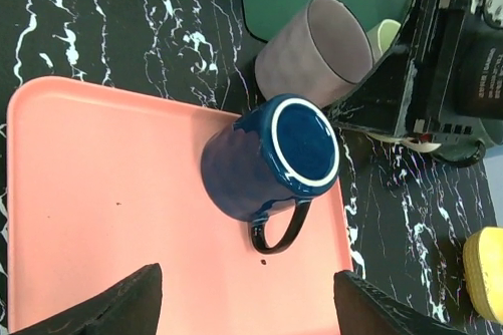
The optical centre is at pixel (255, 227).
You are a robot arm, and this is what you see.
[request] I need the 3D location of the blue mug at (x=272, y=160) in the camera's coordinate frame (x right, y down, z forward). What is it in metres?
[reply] (0.012, -0.046, 0.274)
